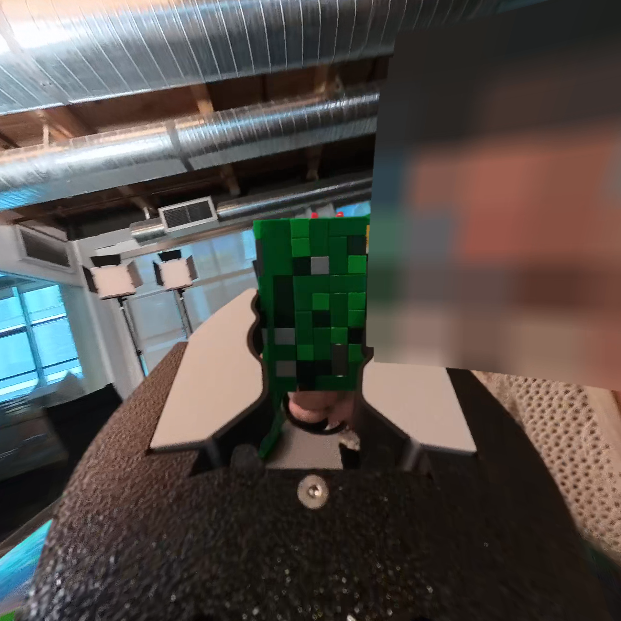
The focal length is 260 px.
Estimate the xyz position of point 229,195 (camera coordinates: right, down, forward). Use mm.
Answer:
(-1272, -1800, 4090)

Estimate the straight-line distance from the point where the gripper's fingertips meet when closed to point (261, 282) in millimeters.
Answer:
36

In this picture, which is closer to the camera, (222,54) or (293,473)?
(293,473)

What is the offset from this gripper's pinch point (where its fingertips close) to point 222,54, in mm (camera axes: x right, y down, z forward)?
(-564, -1634, 1529)

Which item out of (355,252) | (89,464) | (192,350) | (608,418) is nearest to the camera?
(89,464)

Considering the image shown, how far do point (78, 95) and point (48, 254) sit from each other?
97.29 inches

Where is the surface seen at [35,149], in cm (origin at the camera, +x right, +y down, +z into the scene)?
(-214.9, -126.0, 203.5)

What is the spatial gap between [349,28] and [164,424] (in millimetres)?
2565

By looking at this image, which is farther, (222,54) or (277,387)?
(222,54)

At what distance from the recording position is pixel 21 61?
1.422 metres

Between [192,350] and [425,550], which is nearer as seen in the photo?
[425,550]

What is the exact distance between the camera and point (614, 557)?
243mm

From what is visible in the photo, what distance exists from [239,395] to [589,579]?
0.075 meters

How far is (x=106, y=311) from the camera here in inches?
152.84

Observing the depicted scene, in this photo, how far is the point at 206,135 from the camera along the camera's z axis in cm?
222.0

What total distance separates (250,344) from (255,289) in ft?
0.124

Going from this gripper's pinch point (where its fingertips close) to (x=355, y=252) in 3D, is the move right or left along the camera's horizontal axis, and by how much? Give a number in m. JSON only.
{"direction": "right", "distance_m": 0.019}

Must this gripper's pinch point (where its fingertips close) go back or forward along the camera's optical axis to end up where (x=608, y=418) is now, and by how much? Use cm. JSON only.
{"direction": "forward", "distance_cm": 9.4}

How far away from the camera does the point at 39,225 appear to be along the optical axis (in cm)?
323.9

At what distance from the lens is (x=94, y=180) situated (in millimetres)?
2272

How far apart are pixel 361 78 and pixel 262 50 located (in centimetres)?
161.2

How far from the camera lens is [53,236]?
11.077ft

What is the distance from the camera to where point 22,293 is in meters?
3.803

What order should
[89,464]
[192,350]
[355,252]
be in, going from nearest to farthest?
[89,464], [192,350], [355,252]

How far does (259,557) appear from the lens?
0.137ft

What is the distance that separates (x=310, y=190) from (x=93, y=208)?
2.915 metres

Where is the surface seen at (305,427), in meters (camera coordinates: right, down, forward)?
(-0.005, 0.106, 0.237)
